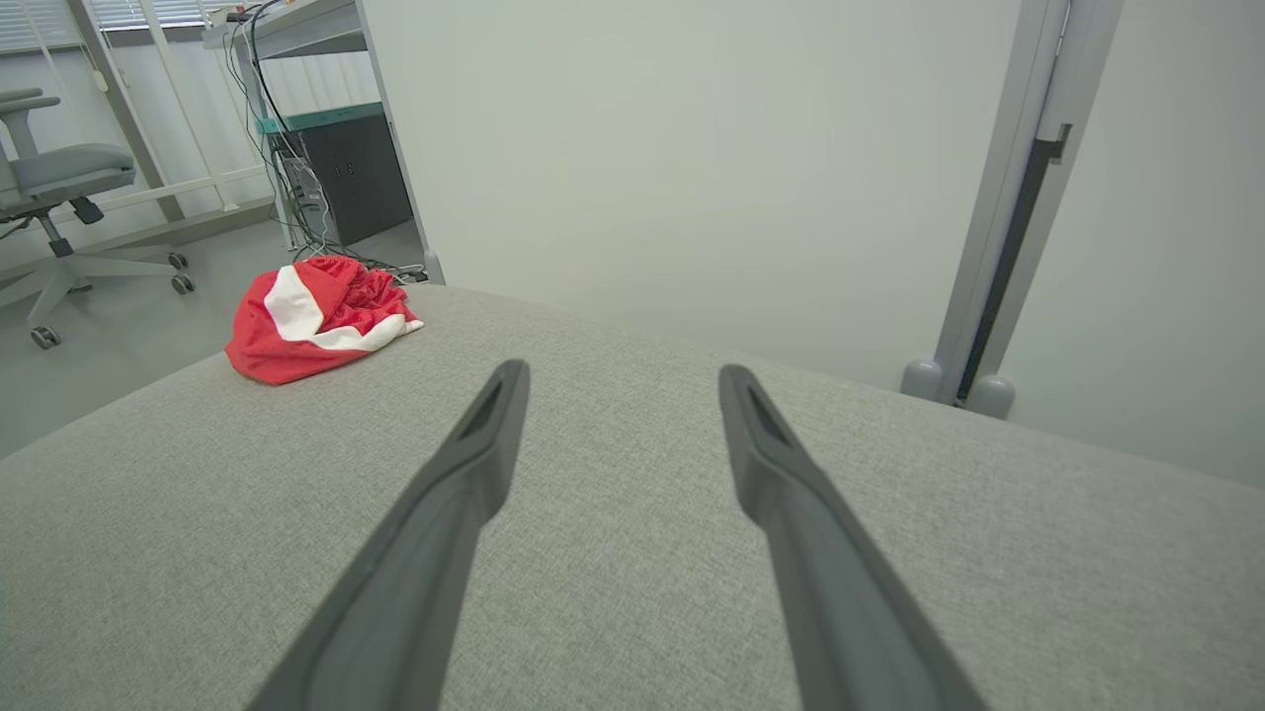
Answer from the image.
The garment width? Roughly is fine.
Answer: Approximately 166 millimetres
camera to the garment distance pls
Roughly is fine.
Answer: Approximately 425 millimetres
